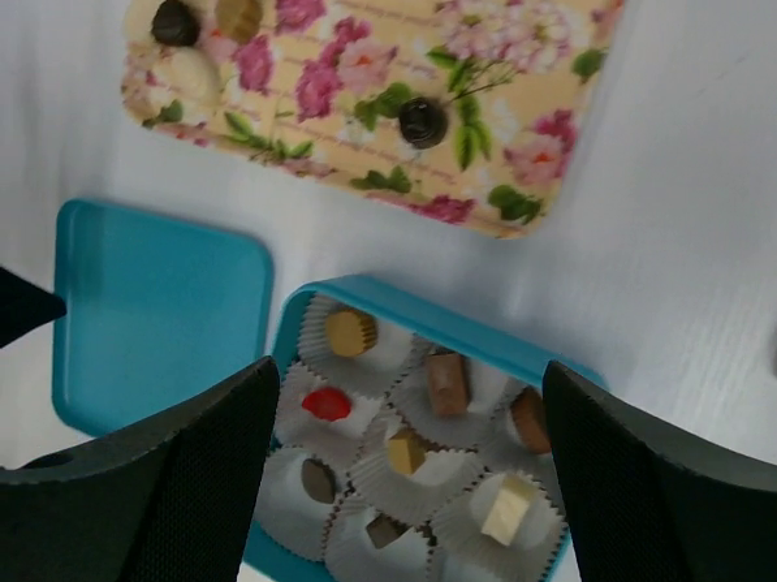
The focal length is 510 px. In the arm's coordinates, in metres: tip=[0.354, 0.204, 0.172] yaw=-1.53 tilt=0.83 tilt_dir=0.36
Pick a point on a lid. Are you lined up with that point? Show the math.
Lid: at (165, 296)
Spot straight below the gripper: (501, 318)
Offset right in the image ≈ -0.245 m
Offset up in the image ≈ 0.006 m
Image right, in the arm's axes = (cos(yaw), sin(yaw)) = (cos(-1.53), sin(-1.53)) = (0.041, -0.999)
Image up, in the arm's axes = (-sin(yaw), cos(yaw)) = (0.999, 0.041)
Move = offset right * image right + offset up * image up = -0.245 * (0.041, -0.999) + 0.006 * (0.999, 0.041) = (-0.004, 0.245) m
New position = tip + move = (0.354, 0.204) + (-0.004, 0.245) = (0.350, 0.449) m
Length of the move = sqrt((-0.004)^2 + 0.245^2) = 0.245 m
Lined up (within 0.02 m)? 0.245 >= 0.02, so no
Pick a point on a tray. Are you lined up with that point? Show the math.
Tray: at (316, 90)
Spot straight below the gripper: (501, 318)
Offset right in the image ≈ -0.113 m
Offset up in the image ≈ 0.135 m
Image right, in the arm's axes = (cos(yaw), sin(yaw)) = (cos(-1.53), sin(-1.53)) = (0.041, -0.999)
Image up, in the arm's axes = (-sin(yaw), cos(yaw)) = (0.999, 0.041)
Move = offset right * image right + offset up * image up = -0.113 * (0.041, -0.999) + 0.135 * (0.999, 0.041) = (0.130, 0.118) m
New position = tip + move = (0.354, 0.204) + (0.130, 0.118) = (0.484, 0.322) m
Length of the move = sqrt(0.130^2 + 0.118^2) = 0.176 m
Lined up (within 0.02 m)? 0.176 >= 0.02, so no
